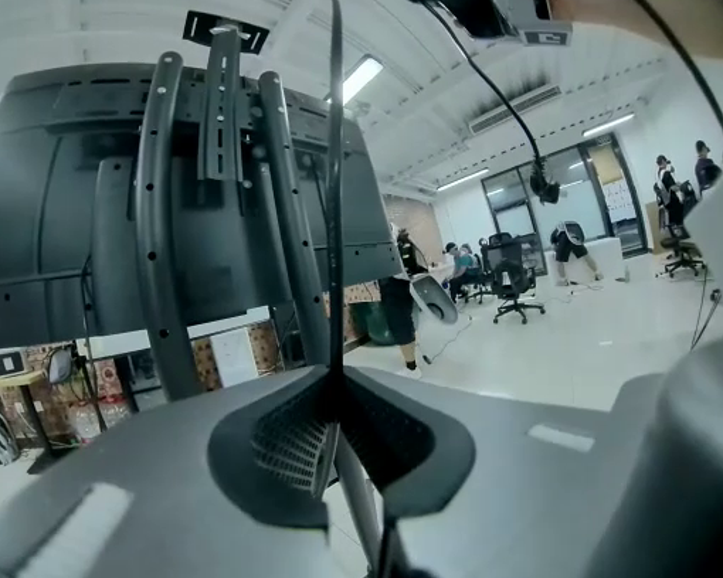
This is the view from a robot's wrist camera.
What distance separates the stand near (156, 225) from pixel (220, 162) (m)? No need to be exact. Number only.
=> 0.16
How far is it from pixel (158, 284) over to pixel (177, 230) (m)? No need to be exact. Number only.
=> 0.14
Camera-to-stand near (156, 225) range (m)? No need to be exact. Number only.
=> 0.17
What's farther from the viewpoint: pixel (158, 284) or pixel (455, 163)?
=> pixel (455, 163)
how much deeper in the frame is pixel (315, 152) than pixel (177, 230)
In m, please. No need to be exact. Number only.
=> 0.17
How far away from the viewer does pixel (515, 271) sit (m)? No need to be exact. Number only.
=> 2.36
